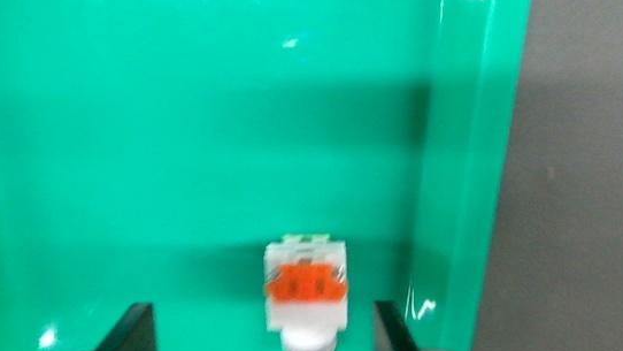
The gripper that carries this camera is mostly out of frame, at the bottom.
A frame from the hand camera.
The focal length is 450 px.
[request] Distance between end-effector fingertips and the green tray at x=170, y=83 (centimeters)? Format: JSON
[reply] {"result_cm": 11.3}
